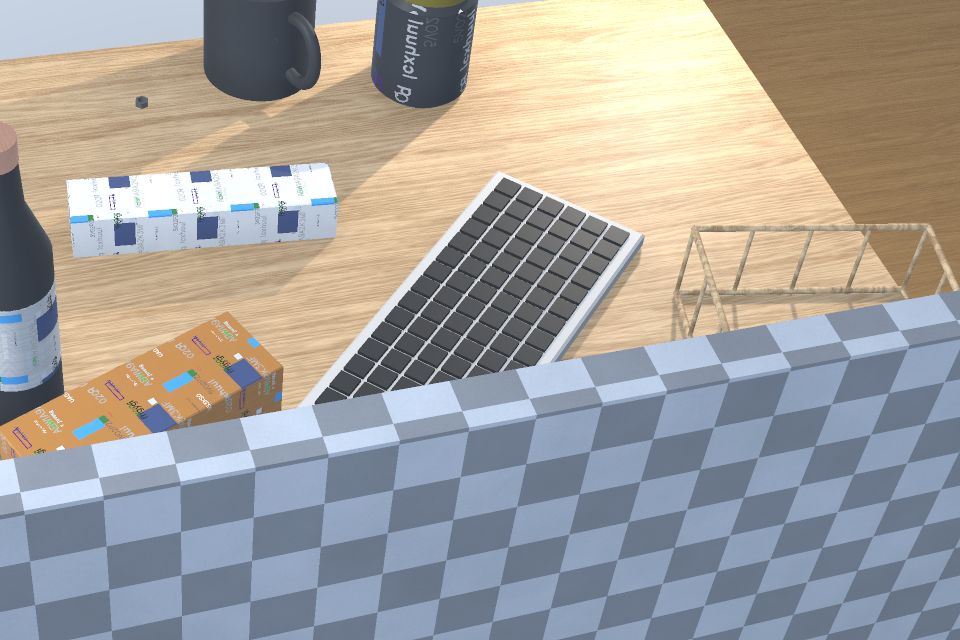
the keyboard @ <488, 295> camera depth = 1.3 m
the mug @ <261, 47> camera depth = 1.4 m
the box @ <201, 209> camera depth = 1.3 m
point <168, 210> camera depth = 1.3 m
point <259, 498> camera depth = 0.5 m
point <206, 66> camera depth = 1.4 m
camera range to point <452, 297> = 1.3 m
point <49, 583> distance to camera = 0.5 m
